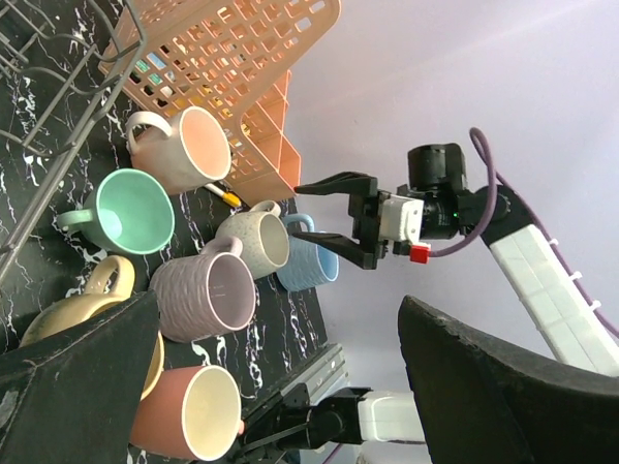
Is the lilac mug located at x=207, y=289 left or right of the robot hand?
left
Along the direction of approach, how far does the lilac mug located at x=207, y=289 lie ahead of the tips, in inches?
about 6.2 in
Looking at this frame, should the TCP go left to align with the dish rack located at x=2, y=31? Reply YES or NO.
YES
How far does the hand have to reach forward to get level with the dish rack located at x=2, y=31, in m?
about 0.314 m
